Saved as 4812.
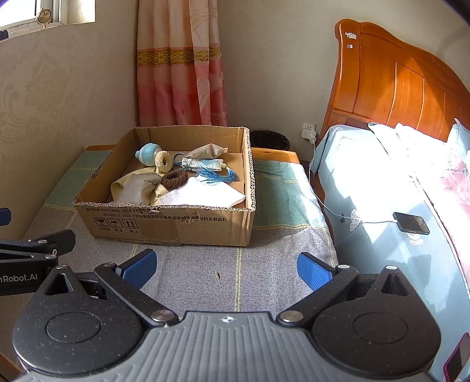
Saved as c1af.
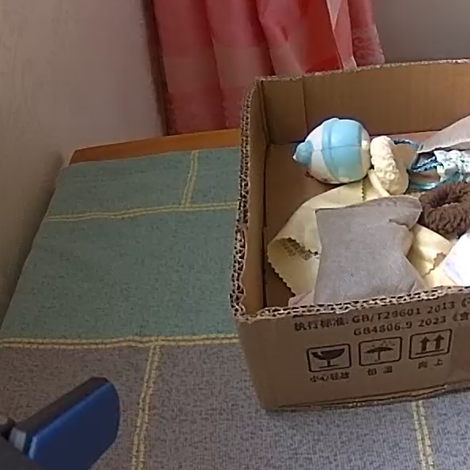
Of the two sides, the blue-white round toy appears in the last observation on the right.
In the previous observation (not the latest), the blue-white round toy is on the left.
